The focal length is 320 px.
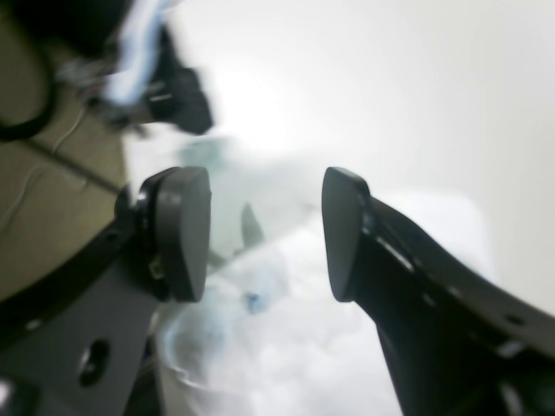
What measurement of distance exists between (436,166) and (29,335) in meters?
0.287

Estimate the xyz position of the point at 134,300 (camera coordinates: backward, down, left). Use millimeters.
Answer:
(-81, 23, 36)

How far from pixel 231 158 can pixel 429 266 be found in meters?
0.248

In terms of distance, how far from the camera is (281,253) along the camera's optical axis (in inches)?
10.76

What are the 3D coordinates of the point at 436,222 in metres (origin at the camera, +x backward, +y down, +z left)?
(-0.261, 0.012, -0.133)

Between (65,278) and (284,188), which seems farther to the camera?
(284,188)

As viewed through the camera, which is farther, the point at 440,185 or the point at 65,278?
the point at 440,185

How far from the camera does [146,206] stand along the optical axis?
84 mm

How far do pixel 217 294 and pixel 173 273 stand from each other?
0.643 ft

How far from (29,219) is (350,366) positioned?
4.032 ft

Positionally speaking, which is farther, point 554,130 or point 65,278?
point 554,130

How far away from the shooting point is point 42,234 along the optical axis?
3.519 feet

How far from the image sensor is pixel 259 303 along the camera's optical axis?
0.269 m

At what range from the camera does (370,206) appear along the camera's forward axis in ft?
0.275

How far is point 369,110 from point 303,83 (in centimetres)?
6.6

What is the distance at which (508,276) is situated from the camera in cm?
24.7

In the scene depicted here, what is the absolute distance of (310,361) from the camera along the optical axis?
0.255 m

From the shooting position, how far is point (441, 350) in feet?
0.191

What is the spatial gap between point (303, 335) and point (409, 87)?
0.778 feet

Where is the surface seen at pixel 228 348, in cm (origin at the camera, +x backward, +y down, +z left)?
(-26.6, 11.8, 4.1)

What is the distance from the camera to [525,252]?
0.814ft
